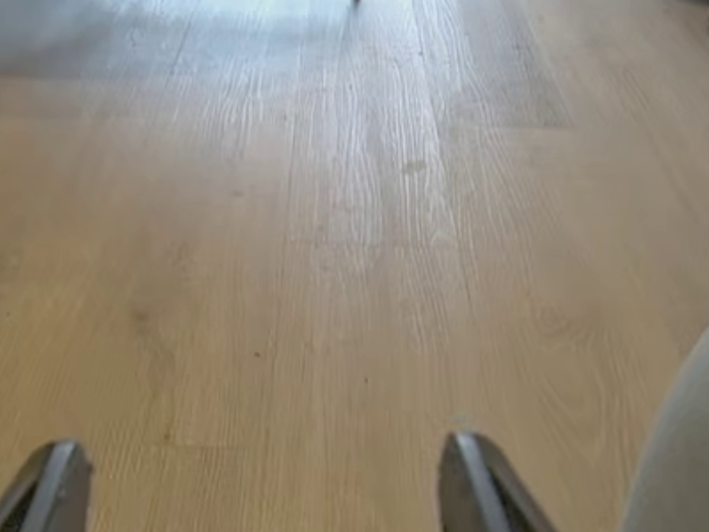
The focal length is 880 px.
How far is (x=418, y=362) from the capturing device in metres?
0.76

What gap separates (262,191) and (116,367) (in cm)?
32.2

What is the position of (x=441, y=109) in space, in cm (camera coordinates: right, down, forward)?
(11.1, -20.0, 117.6)

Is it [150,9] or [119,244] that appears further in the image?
[150,9]

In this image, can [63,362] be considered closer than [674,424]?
No

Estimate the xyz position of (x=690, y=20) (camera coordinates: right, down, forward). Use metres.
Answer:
(0.531, -0.388, 1.495)

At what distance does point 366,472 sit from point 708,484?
0.33 m

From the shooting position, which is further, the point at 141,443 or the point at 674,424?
the point at 141,443

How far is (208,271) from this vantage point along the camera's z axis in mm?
855

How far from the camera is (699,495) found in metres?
0.37

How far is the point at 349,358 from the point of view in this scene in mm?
763

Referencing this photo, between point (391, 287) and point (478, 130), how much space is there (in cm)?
36.0

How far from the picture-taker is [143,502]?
61.8 cm

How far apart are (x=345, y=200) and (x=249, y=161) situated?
14.1 cm

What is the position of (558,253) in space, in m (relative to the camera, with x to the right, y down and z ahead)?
(0.203, -0.011, 0.916)

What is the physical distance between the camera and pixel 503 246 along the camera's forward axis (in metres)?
0.92

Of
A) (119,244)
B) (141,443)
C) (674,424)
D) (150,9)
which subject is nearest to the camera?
(674,424)

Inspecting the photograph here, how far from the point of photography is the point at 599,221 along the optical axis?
97.4cm

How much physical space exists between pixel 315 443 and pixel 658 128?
70.0 centimetres

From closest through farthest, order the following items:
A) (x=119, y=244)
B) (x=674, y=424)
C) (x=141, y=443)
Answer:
(x=674, y=424), (x=141, y=443), (x=119, y=244)

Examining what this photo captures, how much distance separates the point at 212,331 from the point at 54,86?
58.3 cm

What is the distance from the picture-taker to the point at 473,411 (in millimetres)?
717

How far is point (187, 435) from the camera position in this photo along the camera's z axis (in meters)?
0.68
